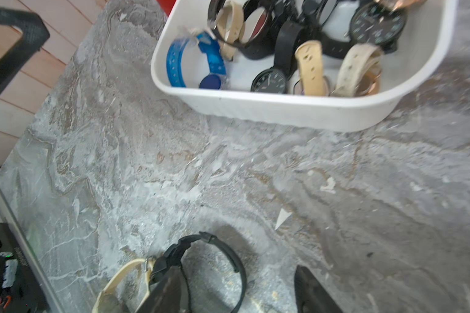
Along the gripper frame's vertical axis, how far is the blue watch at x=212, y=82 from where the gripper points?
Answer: 5.8 cm up
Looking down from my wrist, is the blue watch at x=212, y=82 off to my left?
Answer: yes
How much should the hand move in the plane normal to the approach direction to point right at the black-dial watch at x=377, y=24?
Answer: 11.0 cm right, then 10.6 cm up
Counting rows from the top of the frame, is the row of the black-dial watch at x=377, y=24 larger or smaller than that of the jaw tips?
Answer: smaller
